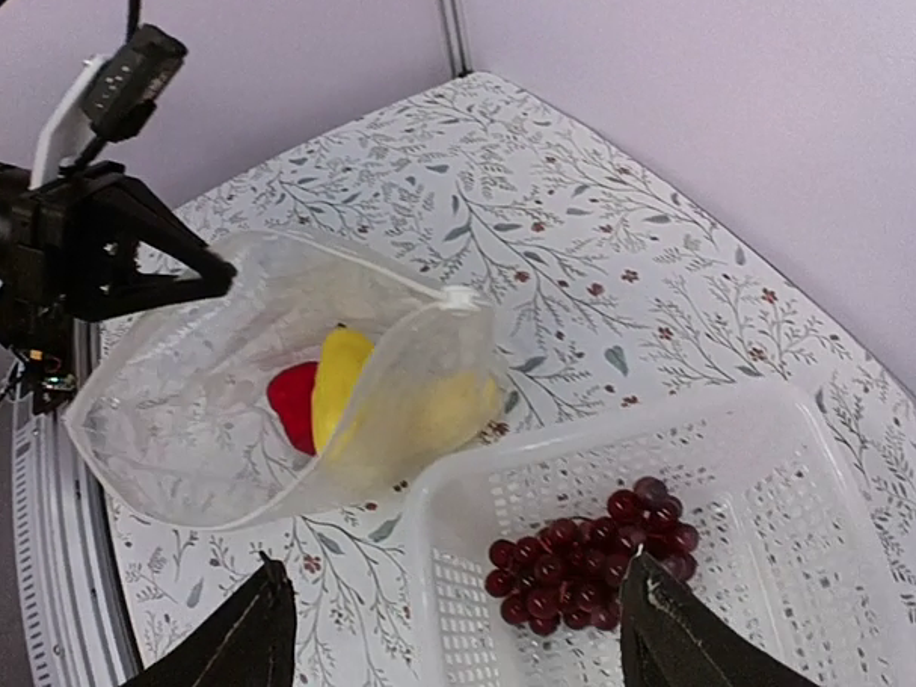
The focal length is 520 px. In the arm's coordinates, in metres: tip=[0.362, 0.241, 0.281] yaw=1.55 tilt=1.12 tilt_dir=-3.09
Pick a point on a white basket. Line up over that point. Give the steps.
White basket: pixel (794, 573)
Going straight down, the gripper lands at: (511, 642)
Error right in the image ~ 0.211 m
Error up in the image ~ 0.014 m
Image right, in the arm's axes = (cos(yaw), sin(yaw)) = (cos(1.55), sin(1.55)) = (0.021, 1.000)
Image up, in the arm's axes = (-sin(yaw), cos(yaw)) = (-1.000, 0.021)
Move = error right * image right + error up * image up = 0.211 * (0.021, 1.000) + 0.014 * (-1.000, 0.021) = (-0.010, 0.211) m
Target = tip + move = (0.362, 0.241) + (-0.010, 0.211) = (0.352, 0.452) m
Distance to move = sqrt((-0.010)**2 + 0.211**2) = 0.211 m
Lined up before the move (within 0.02 m)? 0.211 >= 0.02, so no
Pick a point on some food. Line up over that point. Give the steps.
Food: pixel (556, 577)
Going straight down, the gripper lands at: (511, 642)
Error right in the image ~ 0.030 m
Error up in the image ~ 0.036 m
Image right, in the arm's axes = (cos(yaw), sin(yaw)) = (cos(1.55), sin(1.55)) = (0.021, 1.000)
Image up, in the arm's axes = (-sin(yaw), cos(yaw)) = (-1.000, 0.021)
Move = error right * image right + error up * image up = 0.030 * (0.021, 1.000) + 0.036 * (-1.000, 0.021) = (-0.035, 0.031) m
Target = tip + move = (0.362, 0.241) + (-0.035, 0.031) = (0.327, 0.272) m
Distance to move = sqrt((-0.035)**2 + 0.031**2) = 0.047 m
Lined up before the move (within 0.02 m)? 0.047 >= 0.02, so no
